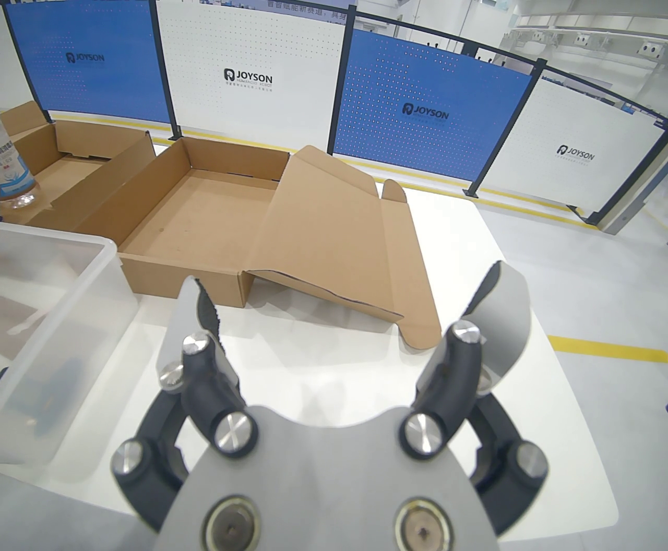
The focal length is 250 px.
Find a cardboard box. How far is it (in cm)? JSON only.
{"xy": [210, 211], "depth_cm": 42.8}
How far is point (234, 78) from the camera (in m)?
2.01
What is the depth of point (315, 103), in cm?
209.8
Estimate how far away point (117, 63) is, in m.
1.96
